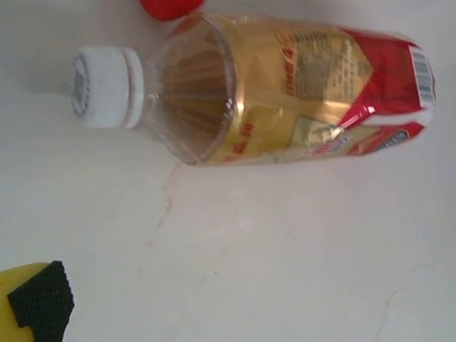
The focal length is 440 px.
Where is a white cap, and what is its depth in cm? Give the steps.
Location: (107, 75)
Endpoints: (107, 47), (107, 126)
Span in pixels = 126 - 47 = 79 px
Real span ≈ 2.8 cm
Depth = focal length · real span / span in pixels = 440 · 2.8 / 79 = 15.6 cm
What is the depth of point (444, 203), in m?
0.344
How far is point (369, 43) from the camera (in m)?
0.215
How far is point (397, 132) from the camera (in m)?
0.243
